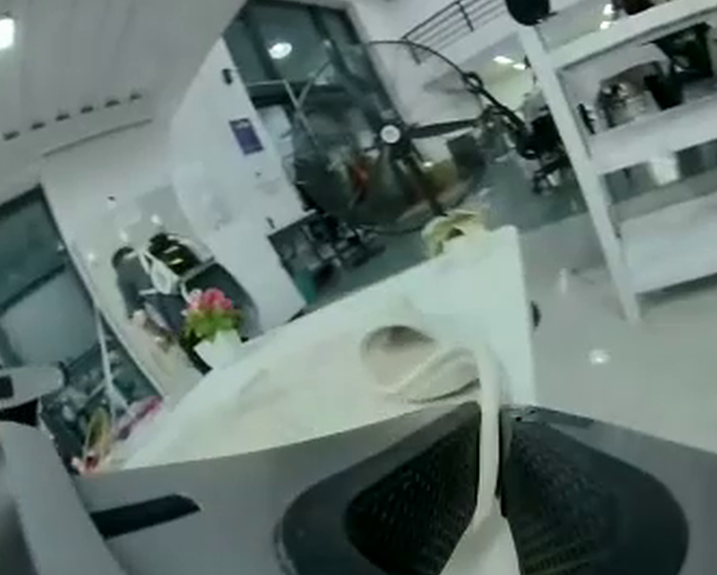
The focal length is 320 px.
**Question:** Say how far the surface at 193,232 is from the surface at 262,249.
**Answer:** approximately 0.62 m

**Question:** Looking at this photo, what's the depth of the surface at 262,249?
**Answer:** approximately 3.20 m

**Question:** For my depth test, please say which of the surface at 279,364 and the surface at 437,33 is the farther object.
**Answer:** the surface at 437,33

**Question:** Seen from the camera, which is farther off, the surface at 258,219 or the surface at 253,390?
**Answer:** the surface at 258,219

